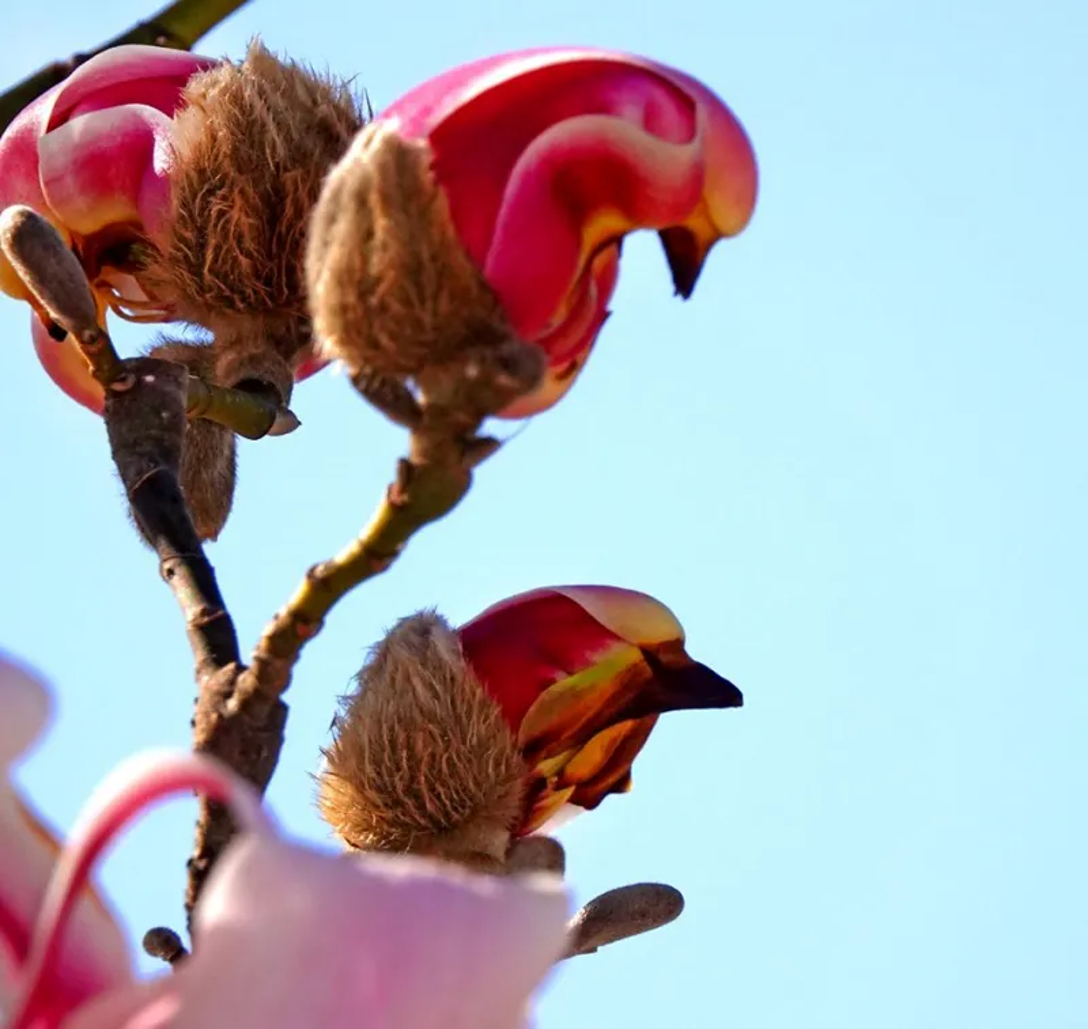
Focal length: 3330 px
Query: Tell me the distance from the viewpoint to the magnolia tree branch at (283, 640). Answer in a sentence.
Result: In camera coordinates, the magnolia tree branch at (283, 640) has a depth of 274 millimetres.
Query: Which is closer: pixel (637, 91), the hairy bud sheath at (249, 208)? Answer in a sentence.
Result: In the depth comparison of pixel (637, 91) and the hairy bud sheath at (249, 208), the closer one is pixel (637, 91).
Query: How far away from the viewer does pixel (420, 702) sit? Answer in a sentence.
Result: From the look of it, pixel (420, 702) is 312 millimetres from the camera.
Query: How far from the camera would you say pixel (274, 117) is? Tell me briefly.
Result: The z-distance from the camera to pixel (274, 117) is 335 millimetres.
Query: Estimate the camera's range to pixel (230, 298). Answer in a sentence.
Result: In this image, the depth of pixel (230, 298) is roughly 341 millimetres.
